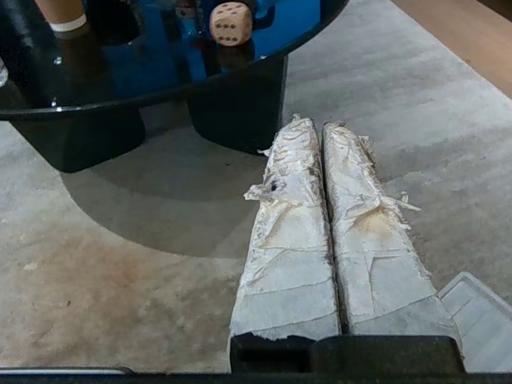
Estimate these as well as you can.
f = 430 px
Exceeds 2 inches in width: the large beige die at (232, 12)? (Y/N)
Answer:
Y
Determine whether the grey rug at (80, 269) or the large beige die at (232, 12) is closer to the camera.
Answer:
large beige die
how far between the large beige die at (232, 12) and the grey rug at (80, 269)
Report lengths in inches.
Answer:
24.1
